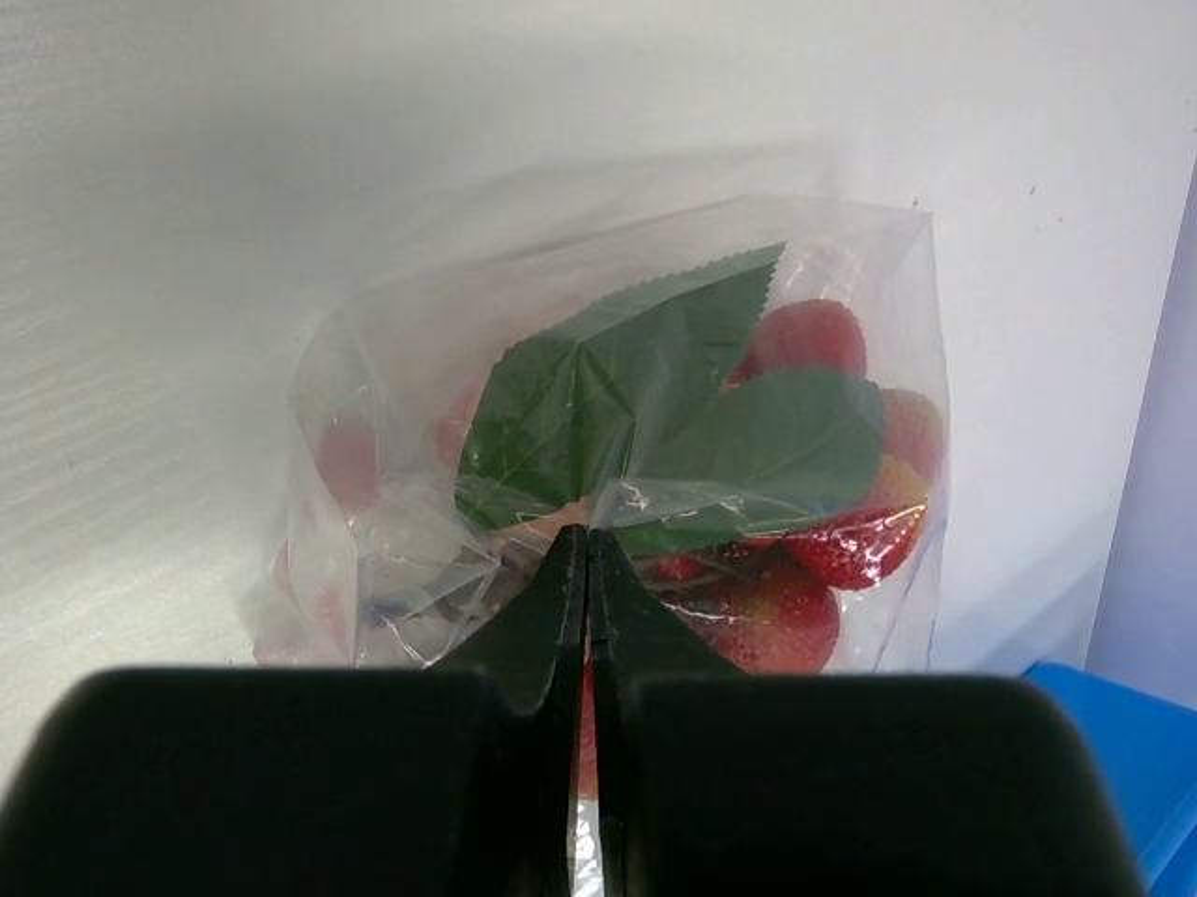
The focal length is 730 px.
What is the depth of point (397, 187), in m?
0.167
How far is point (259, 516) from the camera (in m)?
0.172
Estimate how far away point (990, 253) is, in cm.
32.7
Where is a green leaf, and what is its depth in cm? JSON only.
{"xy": [584, 397], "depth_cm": 15.4}
